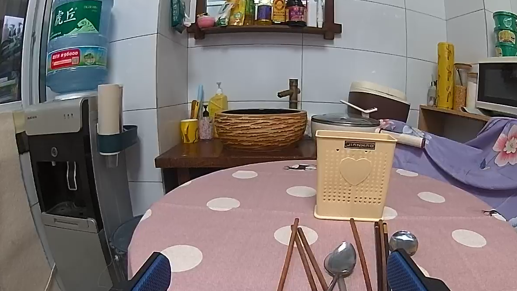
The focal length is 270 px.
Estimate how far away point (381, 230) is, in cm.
43.1
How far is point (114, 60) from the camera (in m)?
0.870
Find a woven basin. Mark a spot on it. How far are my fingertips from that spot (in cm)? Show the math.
Where the fingertips would meet: at (278, 245), depth ≈ 13.1 cm
Woven basin: at (251, 130), depth ≈ 95.5 cm
Ahead = object depth - fingertip depth = 95.5 - 13.1 = 82.4 cm
Right of the fingertips ≈ -9.8 cm
Down from the fingertips ≈ -19.4 cm
Total distance = √(ahead² + right² + down²) = √(82.4² + (-9.8)² + (-19.4)²) = 85.2 cm
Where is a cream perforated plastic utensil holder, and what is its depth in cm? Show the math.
Pixel: (354, 163)
Edge pixels: (317, 174), (389, 177)
Size in the image = √((389 - 317)² + (177 - 174)²) = 72 px
True size ≈ 13.0 cm
Distance = focal length × true size / size in the image = 270 × 13.0 / 72 = 48.8 cm
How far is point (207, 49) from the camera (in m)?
1.252
